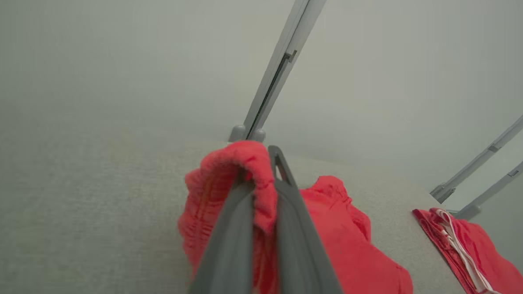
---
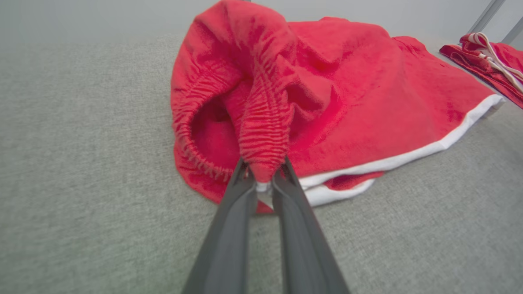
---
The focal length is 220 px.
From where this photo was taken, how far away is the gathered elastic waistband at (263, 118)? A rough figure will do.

9 cm

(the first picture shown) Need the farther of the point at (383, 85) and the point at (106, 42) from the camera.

the point at (383, 85)

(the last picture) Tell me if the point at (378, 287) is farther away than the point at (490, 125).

nope

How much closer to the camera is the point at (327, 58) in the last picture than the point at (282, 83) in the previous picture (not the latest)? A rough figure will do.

46 cm

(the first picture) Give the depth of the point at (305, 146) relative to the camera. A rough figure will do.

77 cm

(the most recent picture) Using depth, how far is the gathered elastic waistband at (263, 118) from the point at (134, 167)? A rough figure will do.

9 cm

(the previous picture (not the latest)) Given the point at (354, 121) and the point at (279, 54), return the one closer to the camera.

the point at (279, 54)

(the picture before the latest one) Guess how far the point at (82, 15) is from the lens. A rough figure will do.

44 cm

